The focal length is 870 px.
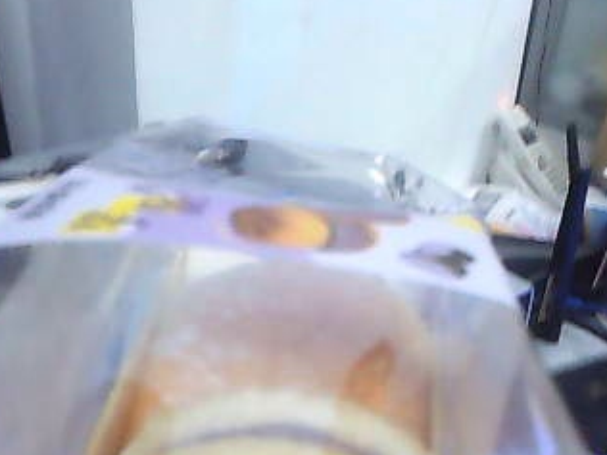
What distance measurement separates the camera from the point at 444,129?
1128 millimetres

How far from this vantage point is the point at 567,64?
4.431ft

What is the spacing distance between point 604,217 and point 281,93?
0.399 meters

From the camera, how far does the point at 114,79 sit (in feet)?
2.601

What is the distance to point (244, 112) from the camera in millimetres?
875

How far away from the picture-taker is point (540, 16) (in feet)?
4.308

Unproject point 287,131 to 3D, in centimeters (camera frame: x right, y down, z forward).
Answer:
(-1.7, -10.2, 92.6)

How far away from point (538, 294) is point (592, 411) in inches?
4.98

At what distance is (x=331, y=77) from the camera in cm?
94.1

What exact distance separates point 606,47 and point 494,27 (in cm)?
26.8

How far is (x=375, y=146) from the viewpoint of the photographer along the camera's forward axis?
1.039 meters

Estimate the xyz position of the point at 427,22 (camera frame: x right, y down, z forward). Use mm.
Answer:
(146, -241, 1022)

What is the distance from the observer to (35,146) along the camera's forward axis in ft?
3.051

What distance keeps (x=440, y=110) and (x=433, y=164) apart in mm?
73

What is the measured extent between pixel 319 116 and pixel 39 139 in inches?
11.70

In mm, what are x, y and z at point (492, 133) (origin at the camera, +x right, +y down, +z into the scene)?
(264, -131, 1207)

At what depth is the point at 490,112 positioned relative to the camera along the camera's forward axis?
118.7 cm
